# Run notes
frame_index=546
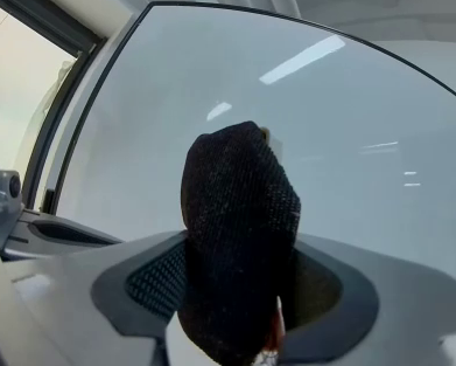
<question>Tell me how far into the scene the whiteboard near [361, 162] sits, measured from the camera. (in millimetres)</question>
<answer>300 millimetres</answer>
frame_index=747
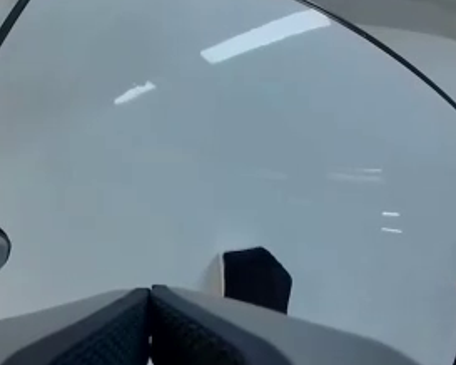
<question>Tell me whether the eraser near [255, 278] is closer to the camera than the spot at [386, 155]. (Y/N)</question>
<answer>Y</answer>
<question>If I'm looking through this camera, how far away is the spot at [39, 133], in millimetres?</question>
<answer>259 millimetres</answer>
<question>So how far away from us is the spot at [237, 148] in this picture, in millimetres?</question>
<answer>355 millimetres</answer>
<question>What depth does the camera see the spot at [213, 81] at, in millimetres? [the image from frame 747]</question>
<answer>356 millimetres</answer>
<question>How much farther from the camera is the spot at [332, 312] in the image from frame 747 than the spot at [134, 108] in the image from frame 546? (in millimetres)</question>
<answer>79 millimetres</answer>
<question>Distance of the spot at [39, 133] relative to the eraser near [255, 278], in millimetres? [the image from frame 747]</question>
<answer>327 millimetres</answer>
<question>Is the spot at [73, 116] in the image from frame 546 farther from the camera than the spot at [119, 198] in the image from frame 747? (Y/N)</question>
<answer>Y</answer>
